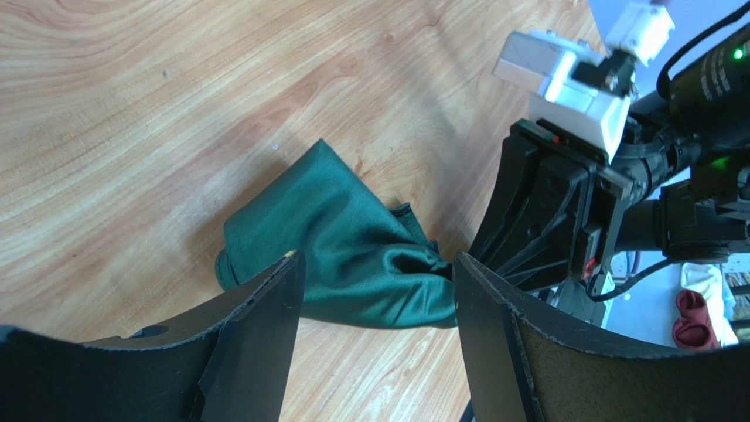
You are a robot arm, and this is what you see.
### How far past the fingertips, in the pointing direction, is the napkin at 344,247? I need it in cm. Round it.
5

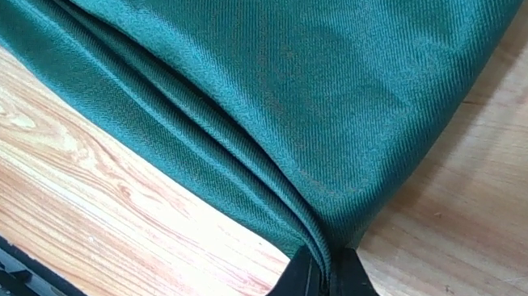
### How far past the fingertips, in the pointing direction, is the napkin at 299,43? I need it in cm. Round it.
4

